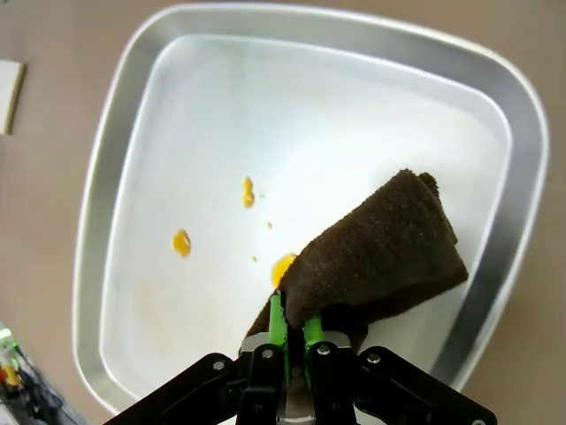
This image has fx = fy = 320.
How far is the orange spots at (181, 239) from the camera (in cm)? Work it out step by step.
Physical span: about 2.0 cm
Endpoints: (181, 229), (181, 256)
Apparent span = 256 - 229 = 27 px
Distance from the camera = focal length * physical span / apparent span = 320 * 2.0 / 27 = 23.7 cm
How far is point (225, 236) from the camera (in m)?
0.218
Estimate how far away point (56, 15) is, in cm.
30.0
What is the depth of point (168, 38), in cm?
22.0
